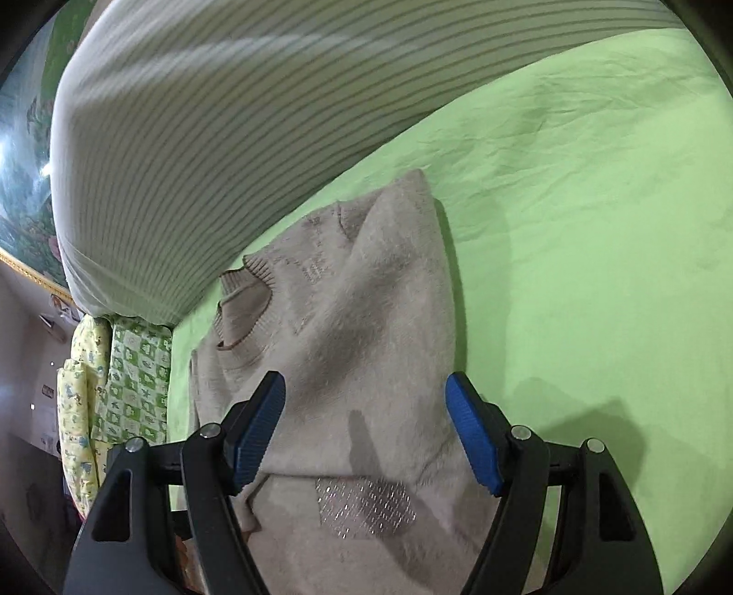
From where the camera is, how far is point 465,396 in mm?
90

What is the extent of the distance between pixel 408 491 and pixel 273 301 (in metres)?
0.174

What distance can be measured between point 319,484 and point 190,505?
0.433 feet

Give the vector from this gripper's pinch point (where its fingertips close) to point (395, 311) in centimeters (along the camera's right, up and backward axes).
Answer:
(1.4, 3.4, -1.7)

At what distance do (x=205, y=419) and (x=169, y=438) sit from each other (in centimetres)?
30.5

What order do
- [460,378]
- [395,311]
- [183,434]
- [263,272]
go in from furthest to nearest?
[183,434] > [263,272] > [395,311] > [460,378]

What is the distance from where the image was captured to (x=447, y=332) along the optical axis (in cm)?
12.8

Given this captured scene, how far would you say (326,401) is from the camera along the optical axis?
0.516 feet

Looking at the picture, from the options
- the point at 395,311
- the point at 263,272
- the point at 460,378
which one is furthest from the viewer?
the point at 263,272

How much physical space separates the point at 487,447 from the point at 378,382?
3.14 inches

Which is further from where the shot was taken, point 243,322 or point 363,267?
point 243,322

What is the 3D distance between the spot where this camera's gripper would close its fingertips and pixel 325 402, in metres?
0.042

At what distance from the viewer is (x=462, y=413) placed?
0.090 meters

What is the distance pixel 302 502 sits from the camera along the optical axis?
0.517 ft

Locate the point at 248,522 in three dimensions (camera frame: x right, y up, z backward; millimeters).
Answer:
(-103, -189, -178)

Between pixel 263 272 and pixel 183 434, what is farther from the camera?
pixel 183 434

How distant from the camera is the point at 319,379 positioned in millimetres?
159

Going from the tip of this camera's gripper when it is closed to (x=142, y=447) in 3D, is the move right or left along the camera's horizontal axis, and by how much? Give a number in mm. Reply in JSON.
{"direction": "left", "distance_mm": 67}

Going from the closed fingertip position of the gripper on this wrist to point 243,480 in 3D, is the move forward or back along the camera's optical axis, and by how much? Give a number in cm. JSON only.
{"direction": "back", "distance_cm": 6.7}

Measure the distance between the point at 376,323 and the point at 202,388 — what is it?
0.266m

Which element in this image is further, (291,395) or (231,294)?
(231,294)

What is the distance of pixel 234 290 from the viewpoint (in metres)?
0.242

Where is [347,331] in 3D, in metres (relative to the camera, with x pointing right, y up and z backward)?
(-0.010, -0.014, -0.155)

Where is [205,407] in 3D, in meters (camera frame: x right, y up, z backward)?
(-0.187, -0.118, -0.277)

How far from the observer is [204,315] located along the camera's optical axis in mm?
356

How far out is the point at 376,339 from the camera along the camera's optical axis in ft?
0.490

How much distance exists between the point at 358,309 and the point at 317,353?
0.034 meters
